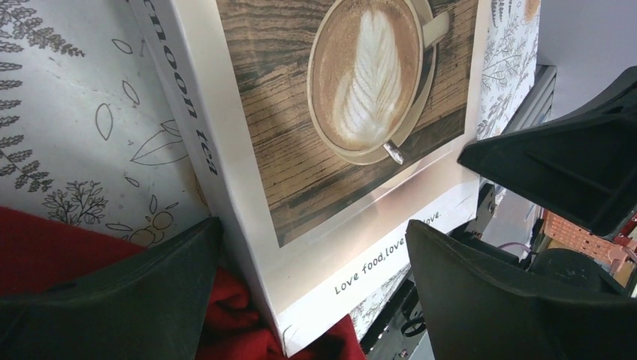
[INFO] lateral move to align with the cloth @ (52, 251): 0.079 metres to the left.
